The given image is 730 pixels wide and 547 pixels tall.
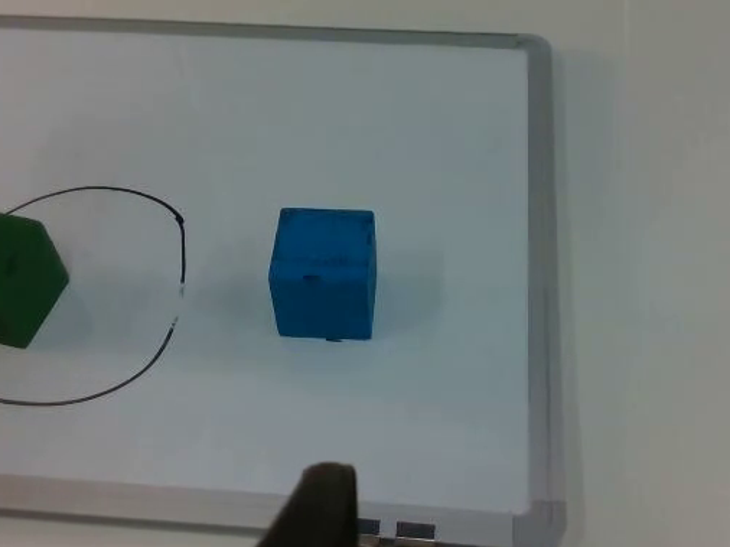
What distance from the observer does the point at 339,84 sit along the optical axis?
2.008 feet

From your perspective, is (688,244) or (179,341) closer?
(179,341)

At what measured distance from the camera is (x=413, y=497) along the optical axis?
404mm

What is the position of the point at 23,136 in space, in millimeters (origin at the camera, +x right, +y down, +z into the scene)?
(-223, -90, 591)

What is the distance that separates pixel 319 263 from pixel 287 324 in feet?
0.145

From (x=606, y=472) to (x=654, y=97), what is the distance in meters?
0.294

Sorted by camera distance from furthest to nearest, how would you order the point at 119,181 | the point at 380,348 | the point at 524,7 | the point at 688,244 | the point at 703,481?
1. the point at 524,7
2. the point at 119,181
3. the point at 688,244
4. the point at 380,348
5. the point at 703,481

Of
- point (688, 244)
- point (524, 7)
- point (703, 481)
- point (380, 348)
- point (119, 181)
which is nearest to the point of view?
point (703, 481)

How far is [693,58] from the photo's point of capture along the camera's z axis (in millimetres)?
625

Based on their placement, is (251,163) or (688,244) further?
(251,163)

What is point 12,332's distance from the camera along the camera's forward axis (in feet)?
1.516

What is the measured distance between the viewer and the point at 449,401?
43.7 centimetres

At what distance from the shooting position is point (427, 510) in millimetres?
398

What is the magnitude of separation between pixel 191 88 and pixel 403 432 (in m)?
0.312

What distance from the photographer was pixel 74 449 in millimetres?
433

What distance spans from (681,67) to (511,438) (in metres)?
0.335

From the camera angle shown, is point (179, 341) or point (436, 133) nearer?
point (179, 341)

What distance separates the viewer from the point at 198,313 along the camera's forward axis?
483 mm

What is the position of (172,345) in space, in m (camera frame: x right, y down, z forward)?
(-0.102, 0.038, 0.470)

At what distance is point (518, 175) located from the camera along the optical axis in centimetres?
54.4

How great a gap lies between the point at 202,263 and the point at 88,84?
19.8cm

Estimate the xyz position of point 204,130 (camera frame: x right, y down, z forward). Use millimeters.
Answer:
(-106, -94, 586)

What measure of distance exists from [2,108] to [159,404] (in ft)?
0.922
